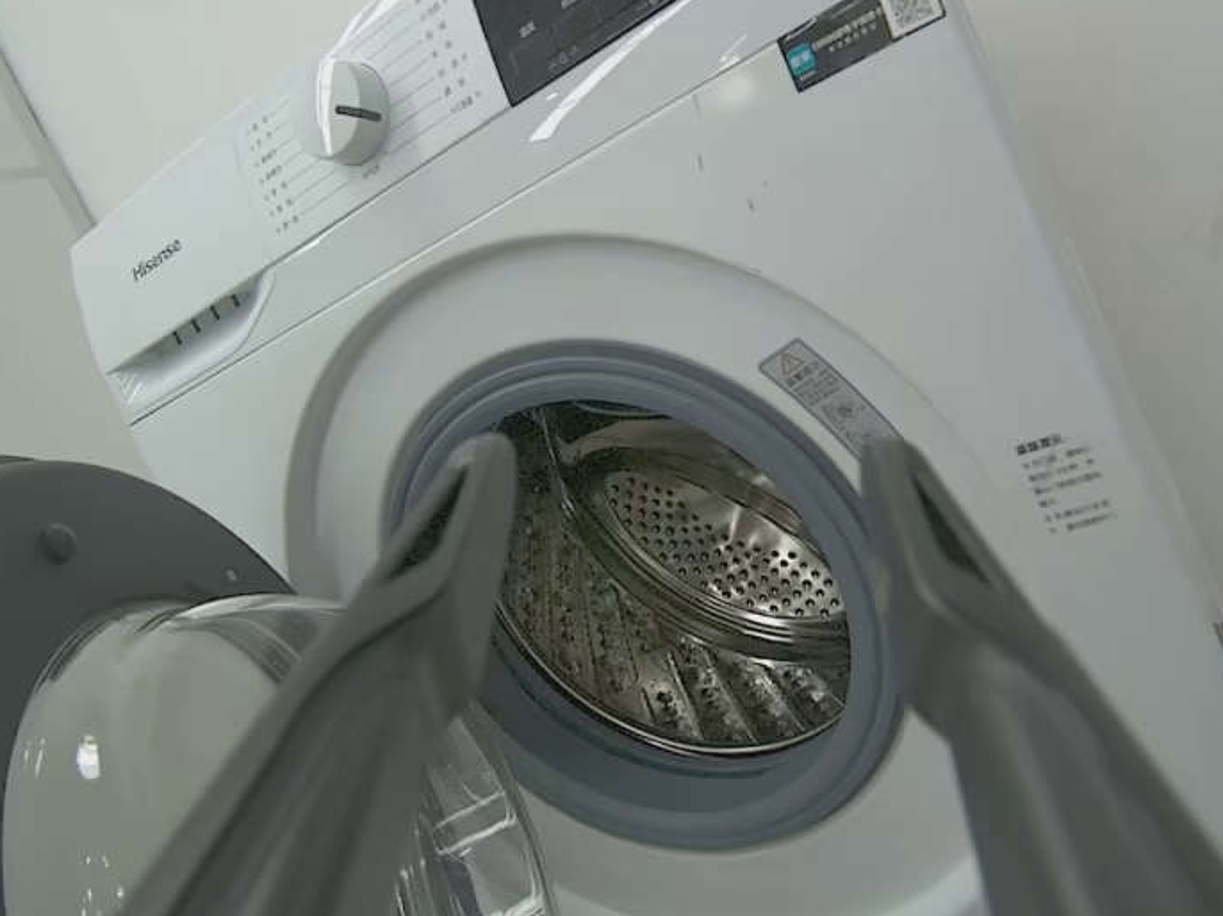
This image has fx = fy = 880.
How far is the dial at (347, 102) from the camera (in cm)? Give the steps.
Actual size ≈ 5.3 cm
Edges: (329, 160), (361, 63)
Apparent size = √((361 - 329)² + (160 - 63)²) = 102 px
Distance from the camera = focal length · actual size / apparent size = 880 · 5.3 / 102 = 45.7 cm
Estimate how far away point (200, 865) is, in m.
0.061
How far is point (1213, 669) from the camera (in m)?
0.392
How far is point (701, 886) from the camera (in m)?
0.587
